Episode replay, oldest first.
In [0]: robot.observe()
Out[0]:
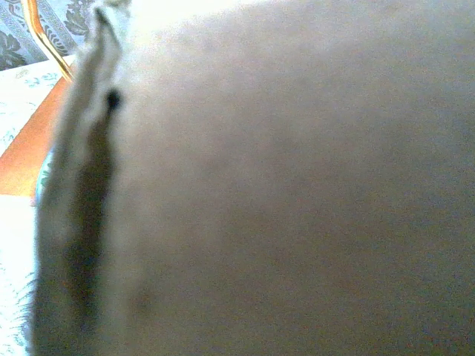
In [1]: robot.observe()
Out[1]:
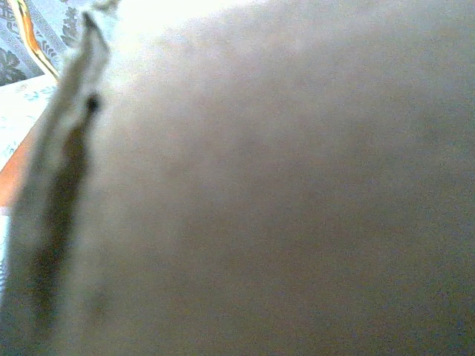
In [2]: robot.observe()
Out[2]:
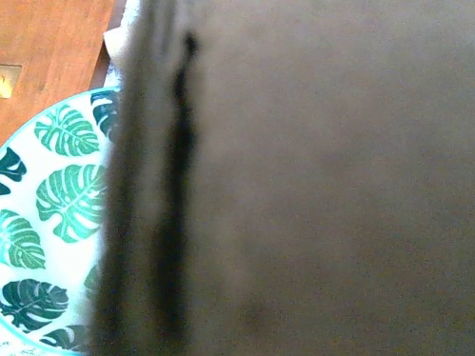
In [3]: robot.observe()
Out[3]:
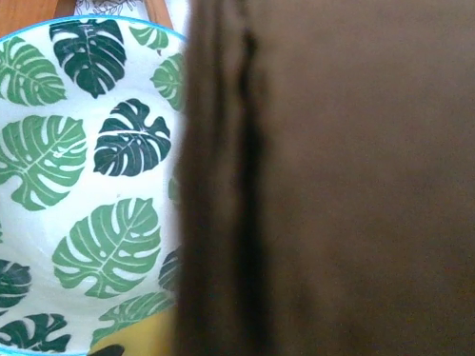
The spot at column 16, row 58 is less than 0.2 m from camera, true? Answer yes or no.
yes
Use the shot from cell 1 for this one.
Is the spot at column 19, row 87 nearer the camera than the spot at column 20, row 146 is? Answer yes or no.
no
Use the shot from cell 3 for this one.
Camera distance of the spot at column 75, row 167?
0.172 m
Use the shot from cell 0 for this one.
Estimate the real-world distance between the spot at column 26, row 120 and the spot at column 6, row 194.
0.122 m
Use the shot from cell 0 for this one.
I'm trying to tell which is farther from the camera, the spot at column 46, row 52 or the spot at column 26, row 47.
the spot at column 26, row 47
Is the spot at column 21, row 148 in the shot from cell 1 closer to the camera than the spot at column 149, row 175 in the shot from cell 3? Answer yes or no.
no
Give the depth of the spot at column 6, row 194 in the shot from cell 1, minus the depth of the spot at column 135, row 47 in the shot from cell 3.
0.088 m
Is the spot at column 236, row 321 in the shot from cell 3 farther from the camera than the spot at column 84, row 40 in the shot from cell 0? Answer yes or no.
no
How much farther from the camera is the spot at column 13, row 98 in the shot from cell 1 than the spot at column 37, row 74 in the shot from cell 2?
0.140 m
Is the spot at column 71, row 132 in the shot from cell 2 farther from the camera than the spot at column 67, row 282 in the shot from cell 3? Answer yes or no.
yes
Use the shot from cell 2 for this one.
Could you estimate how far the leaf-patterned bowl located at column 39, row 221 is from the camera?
0.186 m
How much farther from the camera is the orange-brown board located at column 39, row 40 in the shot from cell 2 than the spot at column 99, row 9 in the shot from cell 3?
0.037 m
